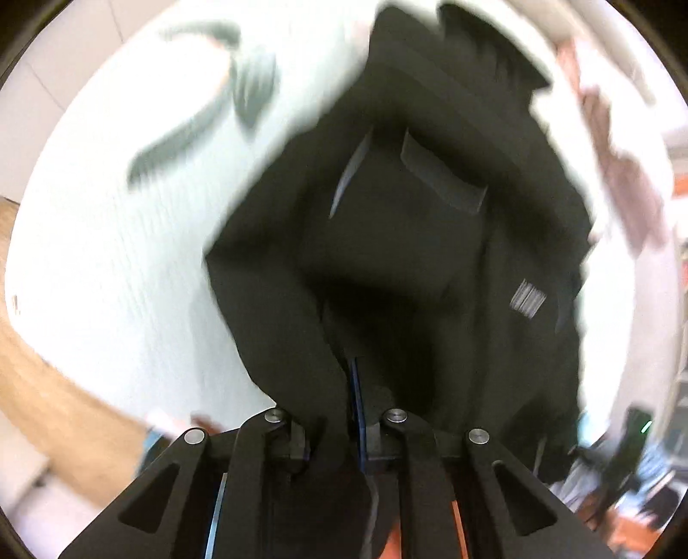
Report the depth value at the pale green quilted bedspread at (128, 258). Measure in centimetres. 18.5 centimetres
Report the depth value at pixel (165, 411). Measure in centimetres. 19.6 centimetres
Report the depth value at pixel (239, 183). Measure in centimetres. 21.8 centimetres
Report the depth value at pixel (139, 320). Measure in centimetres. 18.9 centimetres
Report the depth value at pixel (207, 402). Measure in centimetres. 21.0 centimetres
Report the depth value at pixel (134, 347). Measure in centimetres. 18.7 centimetres
